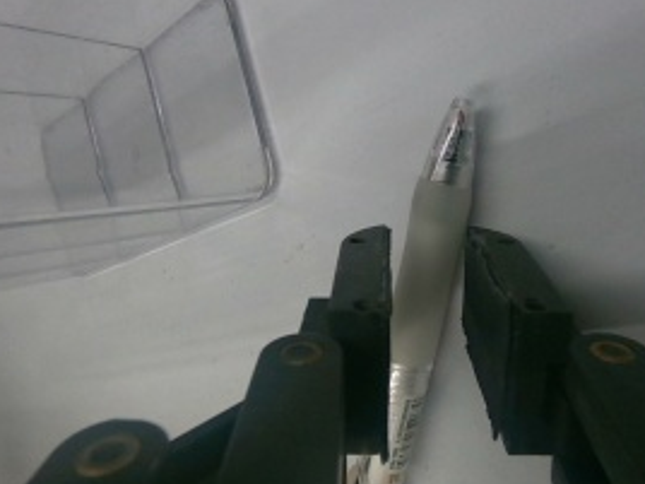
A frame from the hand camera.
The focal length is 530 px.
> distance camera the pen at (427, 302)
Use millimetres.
91
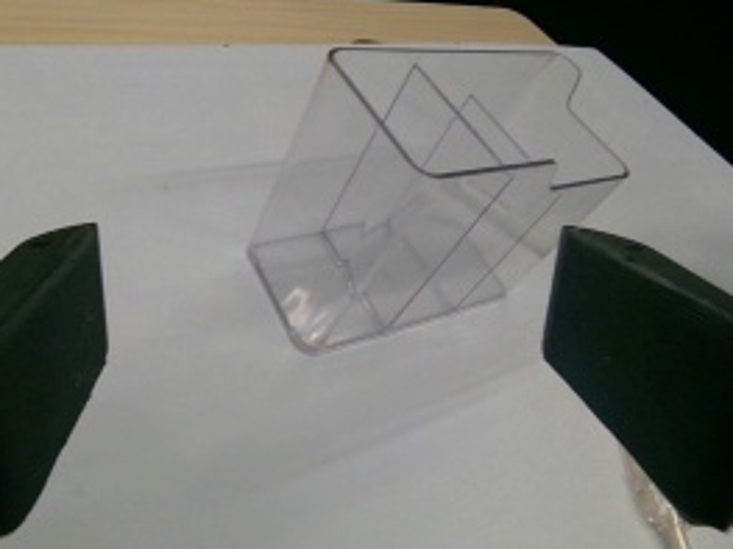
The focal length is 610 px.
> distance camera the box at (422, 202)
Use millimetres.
182
